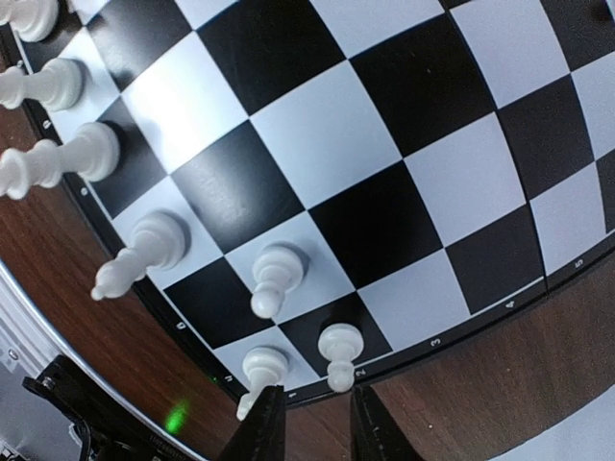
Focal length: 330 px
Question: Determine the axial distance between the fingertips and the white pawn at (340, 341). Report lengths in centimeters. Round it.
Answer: 2 cm

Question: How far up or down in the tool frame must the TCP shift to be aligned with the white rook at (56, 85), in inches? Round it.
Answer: up 4 in

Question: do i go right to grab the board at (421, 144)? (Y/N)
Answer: Y

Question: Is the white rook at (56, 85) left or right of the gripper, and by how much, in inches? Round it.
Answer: left 3 in

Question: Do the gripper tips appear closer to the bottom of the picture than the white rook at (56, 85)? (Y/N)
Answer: Y

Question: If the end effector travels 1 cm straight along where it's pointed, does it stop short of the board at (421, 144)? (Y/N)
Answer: Y

